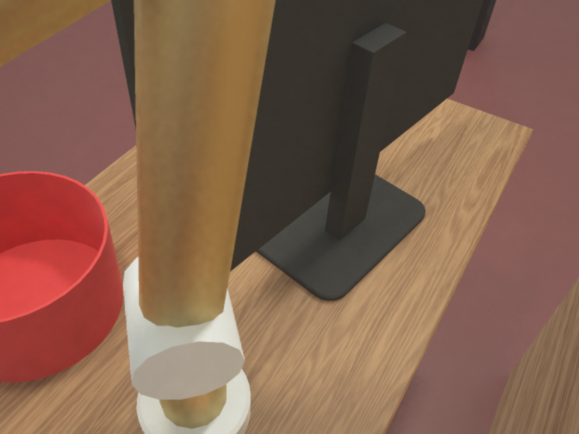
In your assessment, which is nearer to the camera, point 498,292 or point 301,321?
point 301,321

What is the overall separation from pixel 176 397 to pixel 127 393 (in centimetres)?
16.5

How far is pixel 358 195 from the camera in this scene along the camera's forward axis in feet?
2.239

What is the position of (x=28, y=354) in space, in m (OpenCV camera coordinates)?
(-0.254, 0.134, 0.543)

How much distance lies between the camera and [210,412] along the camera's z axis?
0.511 meters

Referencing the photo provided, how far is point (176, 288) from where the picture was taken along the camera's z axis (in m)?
0.361

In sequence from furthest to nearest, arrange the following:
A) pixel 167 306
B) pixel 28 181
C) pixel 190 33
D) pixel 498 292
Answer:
pixel 498 292 > pixel 28 181 > pixel 167 306 > pixel 190 33

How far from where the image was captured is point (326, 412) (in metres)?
0.572

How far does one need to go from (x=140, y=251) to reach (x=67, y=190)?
0.314 m

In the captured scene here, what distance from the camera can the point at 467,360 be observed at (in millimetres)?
1372

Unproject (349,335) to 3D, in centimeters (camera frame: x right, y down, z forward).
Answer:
(6.8, 13.4, 63.5)

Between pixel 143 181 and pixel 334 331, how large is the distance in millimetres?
383

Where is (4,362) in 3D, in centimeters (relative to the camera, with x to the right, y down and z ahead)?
(-27.8, 14.2, 54.4)

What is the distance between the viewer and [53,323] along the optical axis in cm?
53.0

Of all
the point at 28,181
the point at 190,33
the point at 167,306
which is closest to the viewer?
the point at 190,33

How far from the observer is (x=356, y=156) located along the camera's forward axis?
24.19 inches

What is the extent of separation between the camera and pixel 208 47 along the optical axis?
0.794 feet

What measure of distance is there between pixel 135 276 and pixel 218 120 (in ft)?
0.675

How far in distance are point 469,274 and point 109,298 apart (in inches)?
46.47

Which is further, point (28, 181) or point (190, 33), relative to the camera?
point (28, 181)

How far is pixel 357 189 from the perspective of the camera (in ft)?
2.195

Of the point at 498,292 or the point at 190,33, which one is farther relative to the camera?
the point at 498,292

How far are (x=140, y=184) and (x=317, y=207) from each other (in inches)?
17.81
